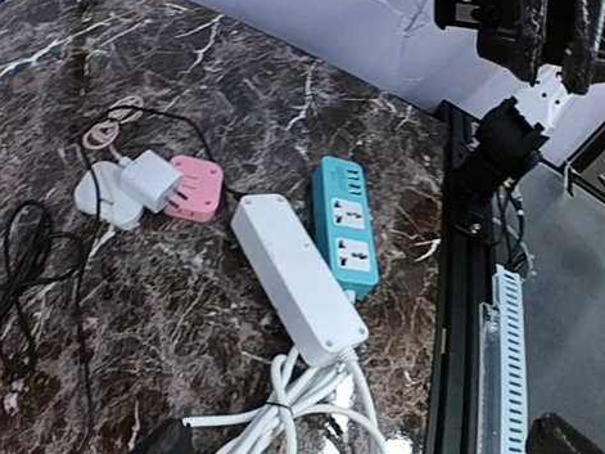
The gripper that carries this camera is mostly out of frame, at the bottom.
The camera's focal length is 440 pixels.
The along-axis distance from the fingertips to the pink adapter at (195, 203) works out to 29.5 cm.
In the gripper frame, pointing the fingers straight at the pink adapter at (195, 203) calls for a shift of 15.3 cm left and 6.3 cm down.
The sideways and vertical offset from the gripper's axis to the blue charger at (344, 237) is 1.7 cm left and 10.8 cm down.
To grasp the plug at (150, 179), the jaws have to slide left.
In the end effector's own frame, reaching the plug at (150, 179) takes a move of 18.2 cm left, 2.9 cm down and 26.8 cm forward.
